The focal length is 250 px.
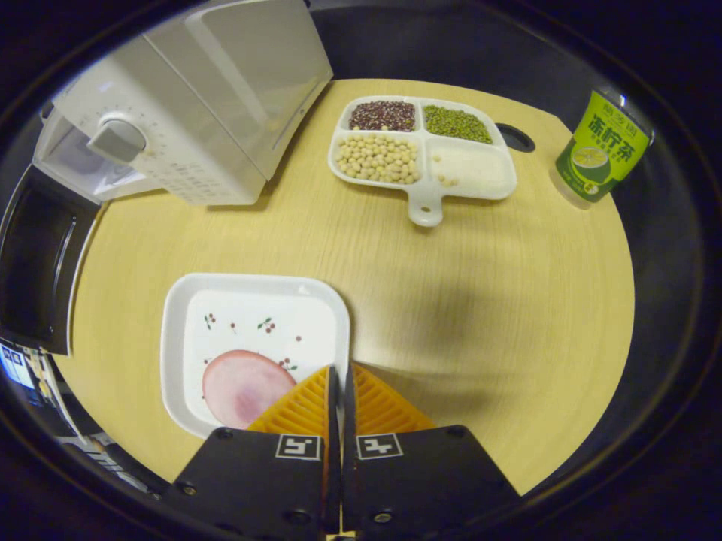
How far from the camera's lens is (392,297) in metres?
0.155

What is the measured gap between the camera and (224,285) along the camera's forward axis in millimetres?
160

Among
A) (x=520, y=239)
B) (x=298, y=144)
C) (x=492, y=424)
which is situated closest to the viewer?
(x=492, y=424)

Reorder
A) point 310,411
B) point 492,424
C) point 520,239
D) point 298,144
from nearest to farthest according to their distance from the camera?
1. point 310,411
2. point 492,424
3. point 520,239
4. point 298,144

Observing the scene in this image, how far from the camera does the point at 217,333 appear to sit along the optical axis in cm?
15.4

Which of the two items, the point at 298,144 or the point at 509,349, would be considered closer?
the point at 509,349

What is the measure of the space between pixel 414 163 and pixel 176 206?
257mm

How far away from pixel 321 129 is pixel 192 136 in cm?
16.2

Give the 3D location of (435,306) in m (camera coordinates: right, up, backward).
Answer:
(0.049, -0.027, -0.151)

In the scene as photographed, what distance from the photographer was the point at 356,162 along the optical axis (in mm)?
177

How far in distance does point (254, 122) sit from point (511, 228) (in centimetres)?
21.6

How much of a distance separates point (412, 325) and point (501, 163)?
173 mm

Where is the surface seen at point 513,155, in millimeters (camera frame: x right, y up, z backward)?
(164, 135, -185)

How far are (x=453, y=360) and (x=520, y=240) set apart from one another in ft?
0.375

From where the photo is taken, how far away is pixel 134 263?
0.191 metres

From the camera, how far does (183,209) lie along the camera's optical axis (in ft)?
0.667

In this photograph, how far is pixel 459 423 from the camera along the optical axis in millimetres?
124

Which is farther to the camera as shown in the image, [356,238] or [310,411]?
[356,238]

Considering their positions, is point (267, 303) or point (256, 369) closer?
point (256, 369)

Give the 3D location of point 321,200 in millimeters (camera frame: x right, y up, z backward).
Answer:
(-31, 64, -184)

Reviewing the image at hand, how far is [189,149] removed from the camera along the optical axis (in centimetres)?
9.5

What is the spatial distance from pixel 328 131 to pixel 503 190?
0.183 meters

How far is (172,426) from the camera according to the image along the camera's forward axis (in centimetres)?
13.2
